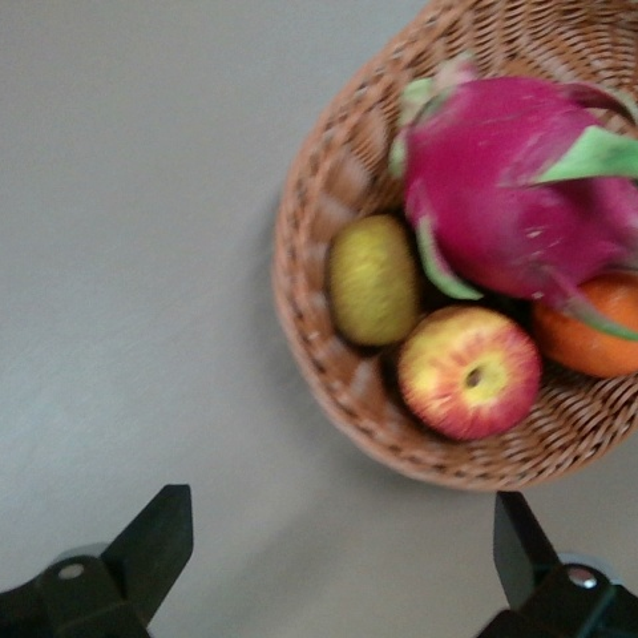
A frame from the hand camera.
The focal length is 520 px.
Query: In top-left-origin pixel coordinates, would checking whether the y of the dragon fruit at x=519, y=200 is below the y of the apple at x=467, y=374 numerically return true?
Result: yes
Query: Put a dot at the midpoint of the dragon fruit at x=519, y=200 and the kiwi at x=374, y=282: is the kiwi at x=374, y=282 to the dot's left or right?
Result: left
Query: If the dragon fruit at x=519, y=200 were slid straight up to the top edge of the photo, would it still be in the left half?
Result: no
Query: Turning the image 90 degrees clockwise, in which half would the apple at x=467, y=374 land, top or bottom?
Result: bottom
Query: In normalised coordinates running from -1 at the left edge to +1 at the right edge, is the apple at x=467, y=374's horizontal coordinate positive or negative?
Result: positive
